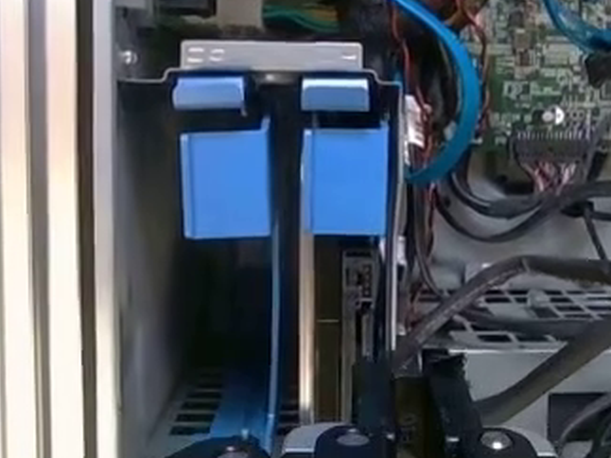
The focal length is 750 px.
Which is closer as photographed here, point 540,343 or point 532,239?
point 540,343

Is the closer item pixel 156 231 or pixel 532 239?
pixel 156 231

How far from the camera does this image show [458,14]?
9.97 inches

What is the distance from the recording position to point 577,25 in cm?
30.6

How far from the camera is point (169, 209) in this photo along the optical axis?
246mm

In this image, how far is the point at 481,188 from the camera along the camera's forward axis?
1.062 feet

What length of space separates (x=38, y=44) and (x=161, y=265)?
5.67 inches

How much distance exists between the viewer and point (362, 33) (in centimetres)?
25.6

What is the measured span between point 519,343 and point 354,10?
0.417 ft

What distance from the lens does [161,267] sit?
0.793 feet

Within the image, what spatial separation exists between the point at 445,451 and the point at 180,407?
0.15 metres

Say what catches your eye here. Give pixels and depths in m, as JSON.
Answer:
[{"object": "case wall", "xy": [103, 78], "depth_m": 0.172}, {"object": "disk", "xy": [331, 326], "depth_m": 0.194}]

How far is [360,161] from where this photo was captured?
182mm

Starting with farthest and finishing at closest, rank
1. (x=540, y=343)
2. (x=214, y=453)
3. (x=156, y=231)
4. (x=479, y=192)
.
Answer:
(x=479, y=192), (x=540, y=343), (x=156, y=231), (x=214, y=453)

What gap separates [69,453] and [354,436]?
0.880 feet

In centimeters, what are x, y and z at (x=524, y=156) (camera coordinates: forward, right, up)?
(31.2, 9.3, 3.1)

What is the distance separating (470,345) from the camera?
0.835 feet

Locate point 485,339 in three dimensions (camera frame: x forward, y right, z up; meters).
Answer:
(0.260, 0.062, -0.038)
